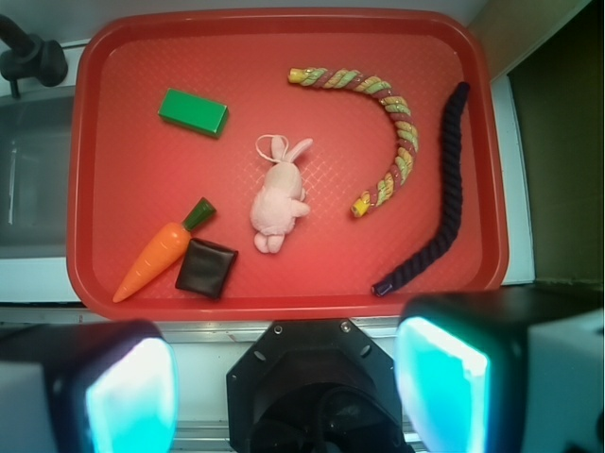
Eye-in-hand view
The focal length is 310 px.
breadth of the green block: 3.1 cm
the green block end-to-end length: 6.3 cm
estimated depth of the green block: 28.4 cm
